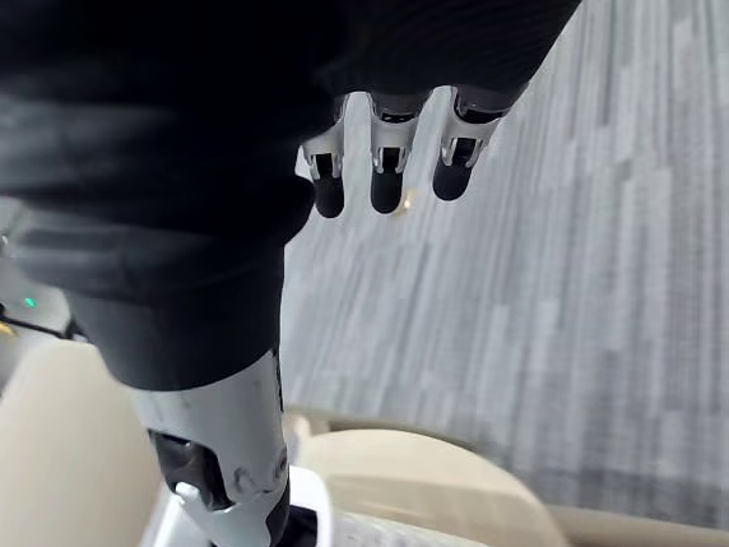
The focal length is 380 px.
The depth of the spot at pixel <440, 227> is 115.8 centimeters.
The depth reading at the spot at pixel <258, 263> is 5.7 centimeters.
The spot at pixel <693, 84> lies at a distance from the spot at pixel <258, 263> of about 96.3 centimeters.
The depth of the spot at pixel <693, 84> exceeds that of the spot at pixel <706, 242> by 13.1 centimeters.
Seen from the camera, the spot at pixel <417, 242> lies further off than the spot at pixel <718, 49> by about 50.5 centimeters.
